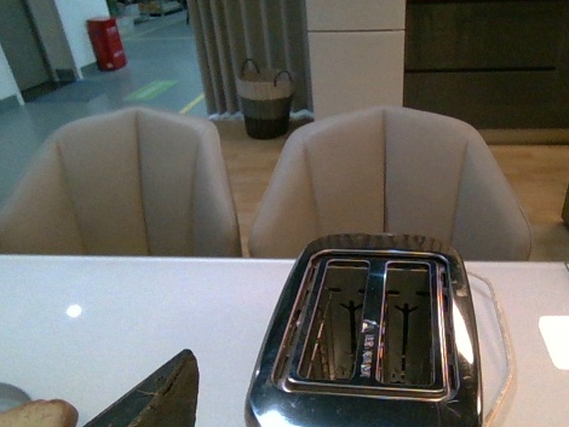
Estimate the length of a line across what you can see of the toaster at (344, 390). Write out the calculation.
Real size ≈ 14.7 cm
Endpoints: (249, 390), (481, 390)
Size in the image = 481 - 249 = 232 px
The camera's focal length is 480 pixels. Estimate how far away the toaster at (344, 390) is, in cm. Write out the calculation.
Distance from the camera = focal length × real size / size in the image = 480 × 14.7 / 232 = 30.4 cm
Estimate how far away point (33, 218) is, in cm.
91.1
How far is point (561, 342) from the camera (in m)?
0.613
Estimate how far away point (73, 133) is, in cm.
95.0
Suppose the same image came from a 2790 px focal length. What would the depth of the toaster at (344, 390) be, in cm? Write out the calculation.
Distance from the camera = focal length × real size / size in the image = 2790 × 14.7 / 232 = 176.8 cm
